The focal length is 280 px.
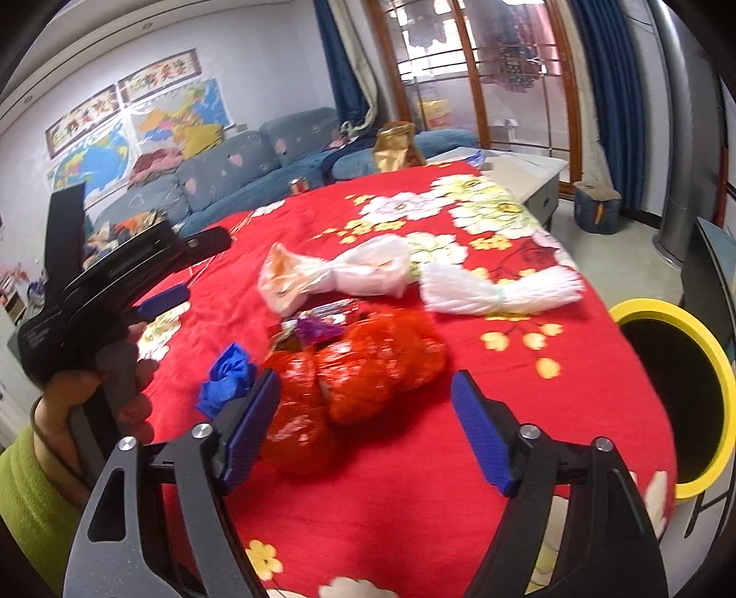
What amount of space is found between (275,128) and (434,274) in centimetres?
285.8

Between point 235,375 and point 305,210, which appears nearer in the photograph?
point 235,375

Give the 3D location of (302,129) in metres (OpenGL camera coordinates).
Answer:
(-0.644, 1.758, -2.444)

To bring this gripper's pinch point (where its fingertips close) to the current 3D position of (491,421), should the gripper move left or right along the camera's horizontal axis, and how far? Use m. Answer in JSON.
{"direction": "right", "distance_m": 0.039}

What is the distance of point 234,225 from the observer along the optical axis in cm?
69.6

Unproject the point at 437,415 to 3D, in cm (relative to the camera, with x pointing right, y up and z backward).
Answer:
(4.7, -7.5, -17.2)

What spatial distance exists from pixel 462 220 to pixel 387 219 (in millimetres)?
122

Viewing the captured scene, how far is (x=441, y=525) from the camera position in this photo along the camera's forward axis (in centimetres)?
11.4

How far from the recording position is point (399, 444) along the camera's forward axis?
0.16m

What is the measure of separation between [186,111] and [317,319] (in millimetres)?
3022

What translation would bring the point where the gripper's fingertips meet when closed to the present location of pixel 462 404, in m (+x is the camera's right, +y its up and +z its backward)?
(0.037, -0.004, 0.027)

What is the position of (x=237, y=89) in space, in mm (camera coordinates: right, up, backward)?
(-1341, 2203, -2086)

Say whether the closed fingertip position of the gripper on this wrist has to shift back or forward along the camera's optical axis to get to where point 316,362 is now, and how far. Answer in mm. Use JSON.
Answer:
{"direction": "forward", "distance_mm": 37}

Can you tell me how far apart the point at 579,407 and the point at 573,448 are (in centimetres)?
11.0

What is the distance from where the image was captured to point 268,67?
216.6cm

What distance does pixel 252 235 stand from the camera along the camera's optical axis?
54.8 cm

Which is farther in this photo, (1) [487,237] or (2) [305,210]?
(2) [305,210]

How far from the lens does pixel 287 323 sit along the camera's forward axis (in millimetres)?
239

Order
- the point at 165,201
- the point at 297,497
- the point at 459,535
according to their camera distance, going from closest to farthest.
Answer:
the point at 459,535 → the point at 297,497 → the point at 165,201

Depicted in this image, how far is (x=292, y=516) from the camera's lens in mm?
134

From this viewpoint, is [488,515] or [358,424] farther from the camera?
[358,424]

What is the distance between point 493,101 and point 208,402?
2.54 metres

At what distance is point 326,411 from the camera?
15.7 cm

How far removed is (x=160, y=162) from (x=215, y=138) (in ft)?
1.94

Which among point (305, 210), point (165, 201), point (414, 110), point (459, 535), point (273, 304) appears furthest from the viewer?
point (414, 110)

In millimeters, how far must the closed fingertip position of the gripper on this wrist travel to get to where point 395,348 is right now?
46

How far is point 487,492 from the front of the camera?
0.12m
